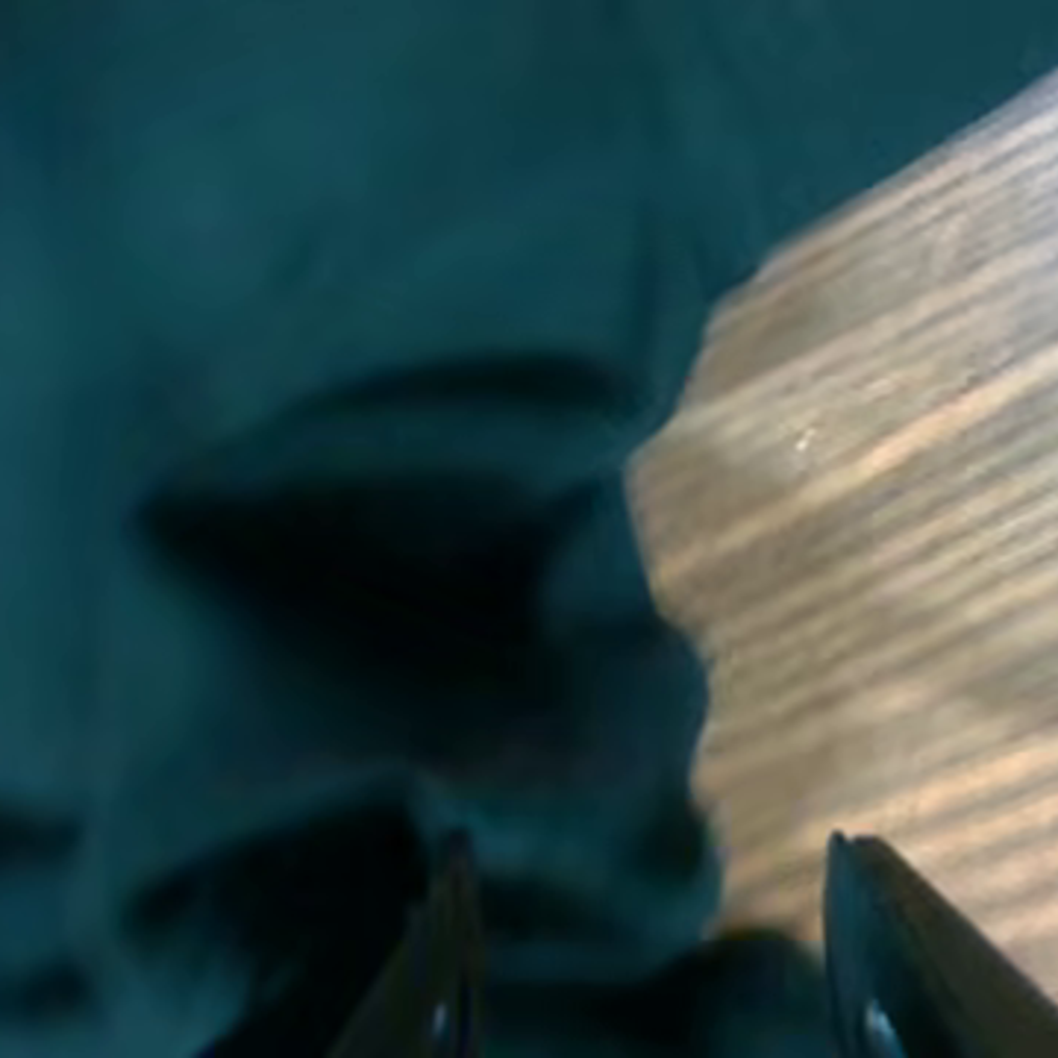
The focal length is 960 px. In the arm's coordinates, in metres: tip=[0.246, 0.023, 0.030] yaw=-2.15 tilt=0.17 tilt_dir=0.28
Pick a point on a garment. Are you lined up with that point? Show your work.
Garment: pixel (245, 277)
Going straight down, the gripper lands at: (716, 669)
Offset right in the image ≈ -0.064 m
Offset up in the image ≈ 0.055 m
Image right, in the arm's axes = (cos(yaw), sin(yaw)) = (cos(-2.15), sin(-2.15)) = (-0.547, -0.837)
Image up, in the arm's axes = (-sin(yaw), cos(yaw)) = (0.837, -0.547)
Move = offset right × image right + offset up × image up = -0.064 × (-0.547, -0.837) + 0.055 × (0.837, -0.547) = (0.081, 0.023) m
New position = tip + move = (0.246, 0.023) + (0.081, 0.023) = (0.327, 0.046) m
Length of the move = √(0.081² + 0.023²) = 0.084 m
Lined up (within 0.02 m)? 0.084 ≥ 0.02, so no
